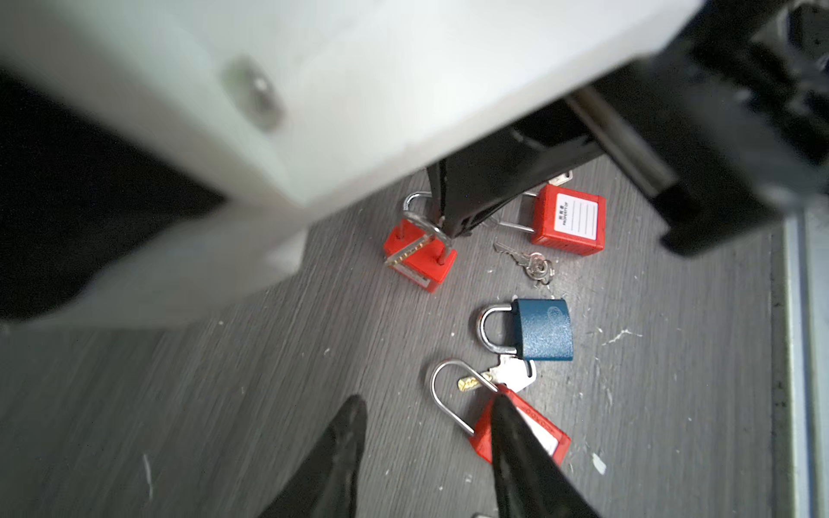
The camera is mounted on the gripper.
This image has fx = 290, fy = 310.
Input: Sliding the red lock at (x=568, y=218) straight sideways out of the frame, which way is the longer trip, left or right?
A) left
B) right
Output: A
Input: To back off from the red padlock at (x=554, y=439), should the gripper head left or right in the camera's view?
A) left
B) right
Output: A
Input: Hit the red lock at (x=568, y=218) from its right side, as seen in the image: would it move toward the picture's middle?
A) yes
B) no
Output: A
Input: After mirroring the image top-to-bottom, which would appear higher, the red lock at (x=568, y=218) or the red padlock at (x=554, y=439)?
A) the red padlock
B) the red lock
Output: A
